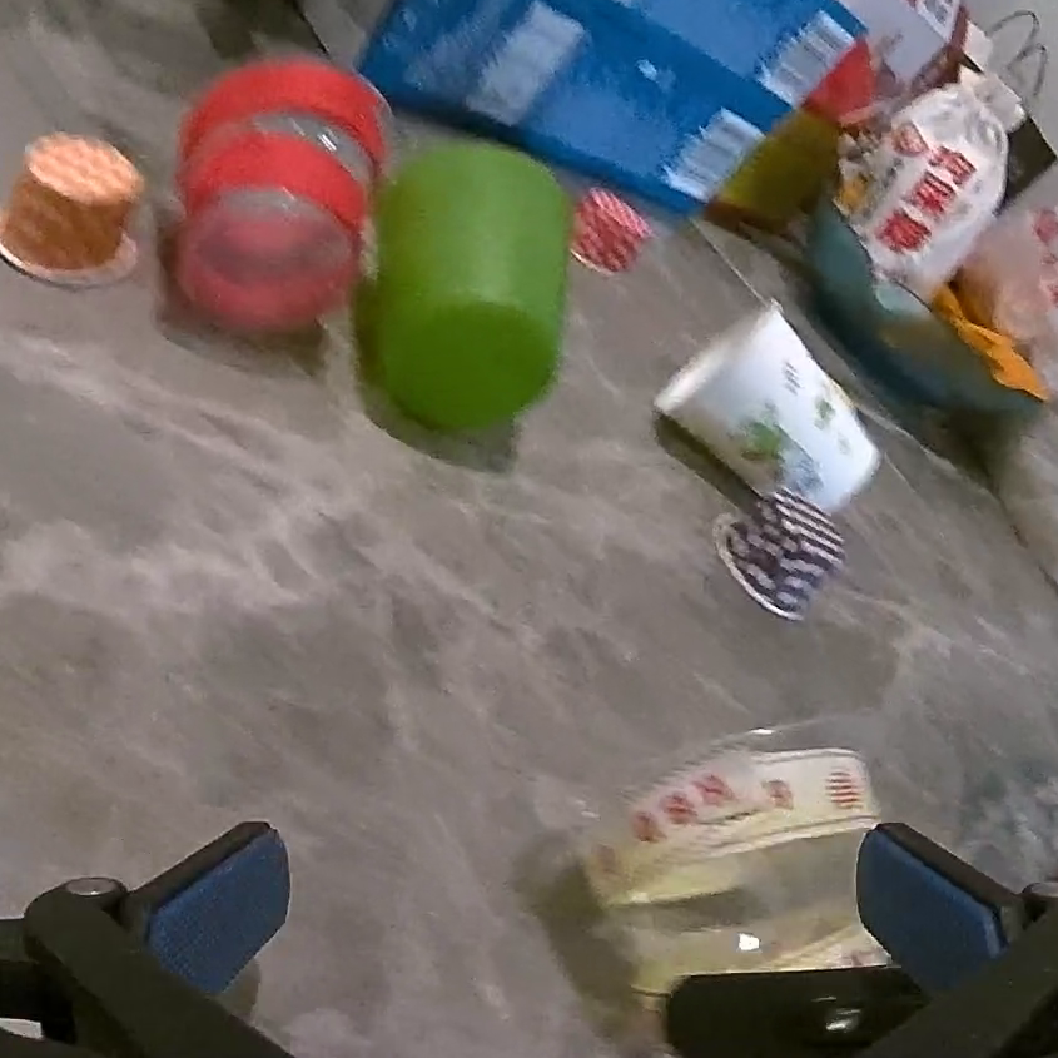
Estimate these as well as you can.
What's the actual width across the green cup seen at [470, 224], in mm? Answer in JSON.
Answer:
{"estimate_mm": 59}
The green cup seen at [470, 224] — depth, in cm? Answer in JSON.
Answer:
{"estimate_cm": 27.0}
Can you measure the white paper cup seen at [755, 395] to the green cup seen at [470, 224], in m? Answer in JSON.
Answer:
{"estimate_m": 0.141}
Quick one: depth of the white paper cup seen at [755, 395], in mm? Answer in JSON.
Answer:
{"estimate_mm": 359}
